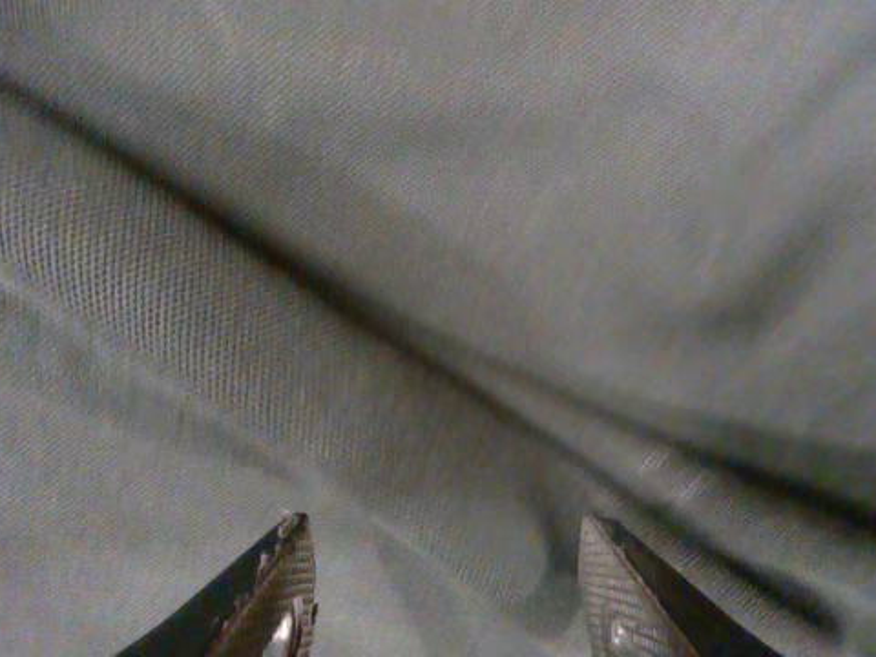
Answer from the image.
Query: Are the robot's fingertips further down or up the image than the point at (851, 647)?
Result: up
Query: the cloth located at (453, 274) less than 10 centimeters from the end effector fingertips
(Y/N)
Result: Y
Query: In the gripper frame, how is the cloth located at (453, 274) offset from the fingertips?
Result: left: 0.2 centimeters, up: 3.4 centimeters and forward: 3.2 centimeters
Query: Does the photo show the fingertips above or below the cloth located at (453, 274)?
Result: below
